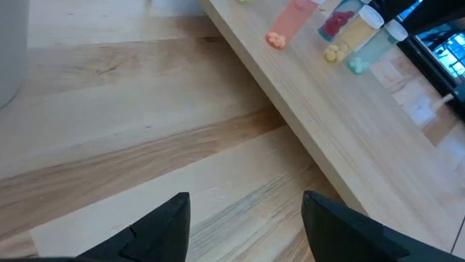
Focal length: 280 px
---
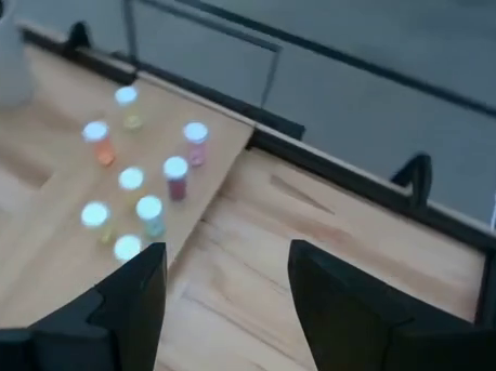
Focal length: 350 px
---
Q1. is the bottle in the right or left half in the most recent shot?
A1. Left.

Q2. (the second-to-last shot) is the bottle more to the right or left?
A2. Right.

